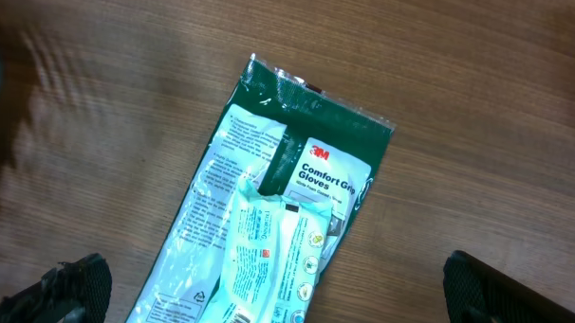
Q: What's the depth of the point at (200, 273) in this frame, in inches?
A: About 9.4 in.
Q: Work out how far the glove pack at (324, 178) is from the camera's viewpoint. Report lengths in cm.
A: It's about 25.6 cm away.
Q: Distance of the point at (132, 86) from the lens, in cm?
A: That's 26.3 cm.
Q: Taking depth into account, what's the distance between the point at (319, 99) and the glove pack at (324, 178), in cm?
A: It comes to 7.0 cm.
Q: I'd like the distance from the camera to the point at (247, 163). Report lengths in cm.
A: 25.4 cm, roughly.
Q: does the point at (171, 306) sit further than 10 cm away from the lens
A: Yes.
